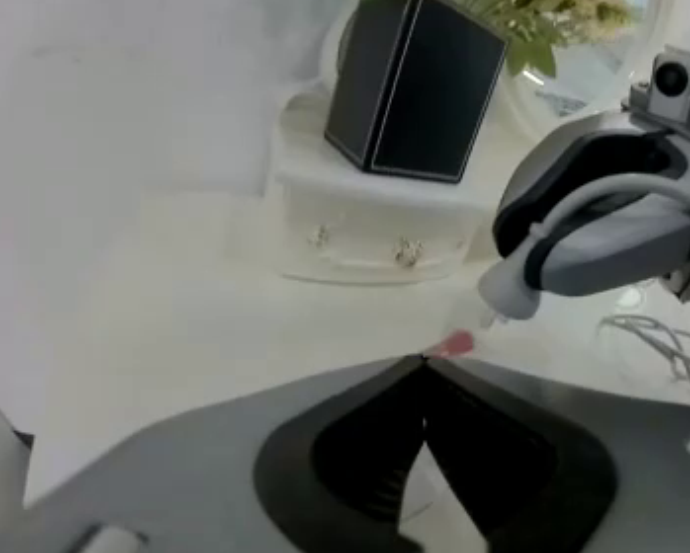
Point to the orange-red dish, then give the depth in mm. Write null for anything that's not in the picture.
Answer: null
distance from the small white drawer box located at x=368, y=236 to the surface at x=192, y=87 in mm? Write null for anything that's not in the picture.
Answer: 237
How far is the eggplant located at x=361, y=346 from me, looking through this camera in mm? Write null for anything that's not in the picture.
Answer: null
